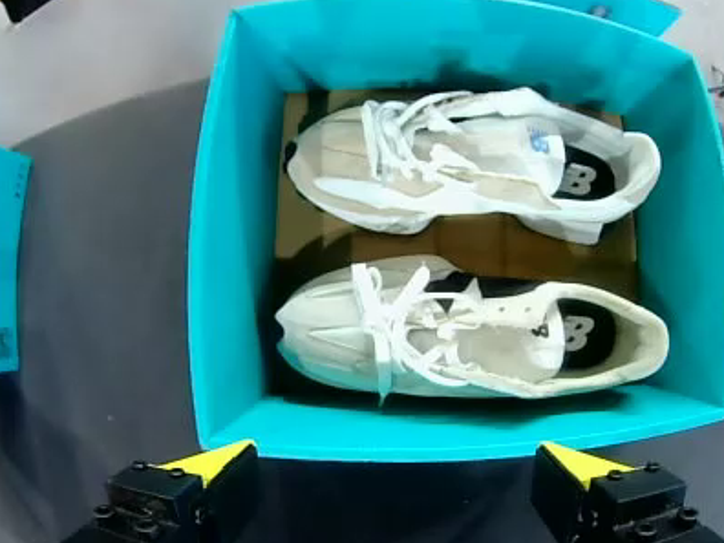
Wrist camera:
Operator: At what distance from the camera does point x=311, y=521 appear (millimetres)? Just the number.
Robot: 325
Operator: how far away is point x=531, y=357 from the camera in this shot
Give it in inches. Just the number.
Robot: 8.9
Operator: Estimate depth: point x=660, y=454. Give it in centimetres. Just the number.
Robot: 29.6
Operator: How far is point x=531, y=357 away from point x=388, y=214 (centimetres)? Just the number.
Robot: 14.9
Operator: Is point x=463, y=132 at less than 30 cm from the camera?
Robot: yes
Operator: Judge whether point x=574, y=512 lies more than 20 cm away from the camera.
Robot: no
